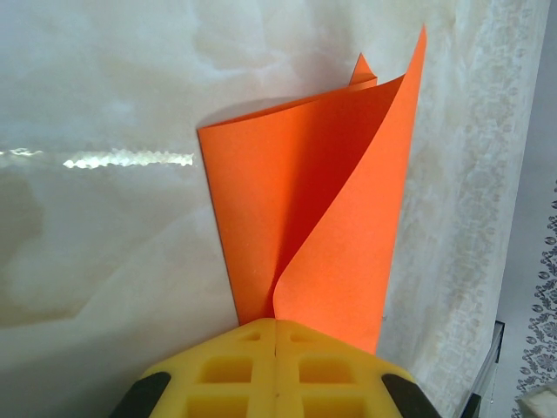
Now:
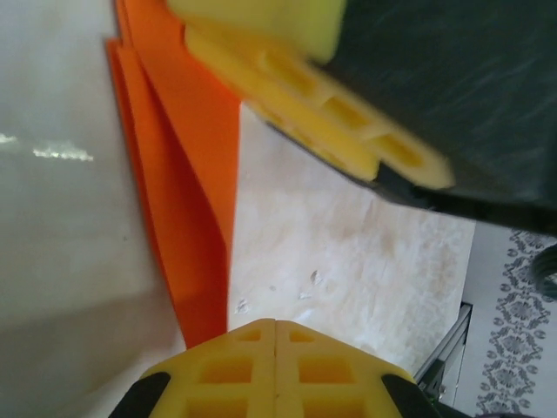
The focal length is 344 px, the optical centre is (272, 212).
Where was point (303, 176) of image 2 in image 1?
hidden
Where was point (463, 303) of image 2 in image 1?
[496, 321]
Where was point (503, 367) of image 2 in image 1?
[538, 383]
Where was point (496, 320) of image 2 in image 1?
[529, 338]
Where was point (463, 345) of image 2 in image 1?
[496, 364]
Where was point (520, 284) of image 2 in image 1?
[553, 305]
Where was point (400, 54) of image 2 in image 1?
out of view
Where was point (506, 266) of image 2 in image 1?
[537, 288]
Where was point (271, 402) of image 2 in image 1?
on the gripper
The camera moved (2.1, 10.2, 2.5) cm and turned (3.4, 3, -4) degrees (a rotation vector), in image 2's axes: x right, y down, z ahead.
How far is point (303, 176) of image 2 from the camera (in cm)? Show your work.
In image 1: hidden, so can't triangulate
Estimated depth: about 13.5 cm
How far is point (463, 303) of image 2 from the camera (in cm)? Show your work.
In image 1: (496, 321)
Lens distortion: small
Corrected for the turn = (496, 321) rotated by (-3.4, -3, 4) degrees = (467, 355)
Parallax in y = 355 - 303 = 52 px
Pixels from centre = 355 - 212 = 143 px
Depth = (focal length * move down - pixels from centre * move ahead) / parallax = (344 * 10.2 - 143 * 2.5) / 52 = (3508.8 - 357.5) / 52 = 3151.3 / 52 = 60.6 cm
